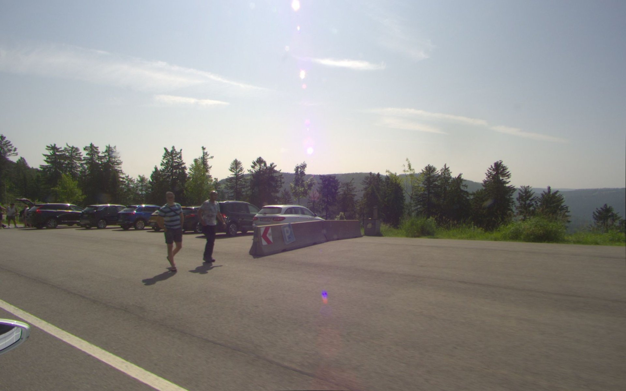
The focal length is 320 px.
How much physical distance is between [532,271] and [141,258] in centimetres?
964

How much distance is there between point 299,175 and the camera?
2095cm

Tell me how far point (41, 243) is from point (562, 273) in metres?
16.6

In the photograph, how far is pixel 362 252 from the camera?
32.0 ft

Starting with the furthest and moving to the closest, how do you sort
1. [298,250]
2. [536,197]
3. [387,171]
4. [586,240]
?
[536,197], [387,171], [586,240], [298,250]

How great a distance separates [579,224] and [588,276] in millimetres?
9517

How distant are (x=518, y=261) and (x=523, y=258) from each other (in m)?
0.51

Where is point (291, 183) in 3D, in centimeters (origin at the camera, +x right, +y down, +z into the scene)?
(-144, -115, 2102)

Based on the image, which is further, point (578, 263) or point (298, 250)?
point (298, 250)

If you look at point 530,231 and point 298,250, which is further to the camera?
point 530,231

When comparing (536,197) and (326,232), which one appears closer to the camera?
(326,232)

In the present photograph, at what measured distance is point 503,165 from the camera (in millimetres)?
76277

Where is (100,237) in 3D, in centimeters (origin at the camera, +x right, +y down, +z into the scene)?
(-943, 155, 1417)

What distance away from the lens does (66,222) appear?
877 inches

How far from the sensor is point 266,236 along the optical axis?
9507mm

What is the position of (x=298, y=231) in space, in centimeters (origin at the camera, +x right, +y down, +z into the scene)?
(-51, 100, 1112)

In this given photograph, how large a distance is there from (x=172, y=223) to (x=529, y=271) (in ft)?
26.4

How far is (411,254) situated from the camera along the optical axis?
9433 millimetres

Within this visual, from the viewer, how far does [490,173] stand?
252 ft

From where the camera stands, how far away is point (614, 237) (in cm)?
1320

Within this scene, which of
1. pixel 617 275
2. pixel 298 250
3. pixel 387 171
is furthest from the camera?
pixel 387 171

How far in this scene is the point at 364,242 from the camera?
12.3 metres

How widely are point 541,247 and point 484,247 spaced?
2277 mm
